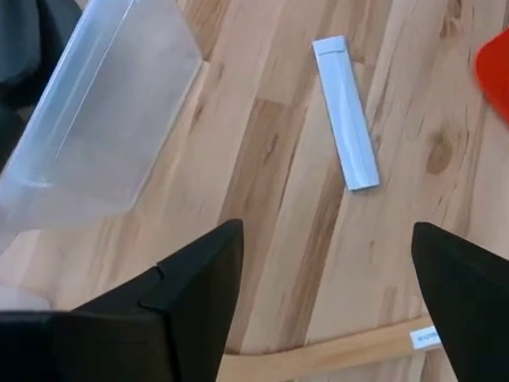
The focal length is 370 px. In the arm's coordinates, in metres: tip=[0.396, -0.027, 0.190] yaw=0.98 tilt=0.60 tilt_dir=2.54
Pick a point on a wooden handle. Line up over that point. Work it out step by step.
Wooden handle: pixel (363, 346)
Where the gripper would land: (310, 265)
Offset right in the picture ≈ 0.038 m
Offset up in the picture ≈ -0.059 m
Picture right, in the arm's axes = (cos(yaw), sin(yaw)) = (cos(0.98), sin(0.98)) = (0.557, 0.830)
Picture up, in the arm's axes = (-sin(yaw), cos(yaw)) = (-0.830, 0.557)
Move = offset right * picture right + offset up * picture up = 0.038 * (0.557, 0.830) + (-0.059) * (-0.830, 0.557) = (0.070, -0.001) m
Target = tip + move = (0.396, -0.027) + (0.070, -0.001) = (0.466, -0.028) m
Length of the move = sqrt(0.070^2 + (-0.001)^2) = 0.070 m
Lined up to begin with (within 0.02 m)? 0.070 >= 0.02, so no
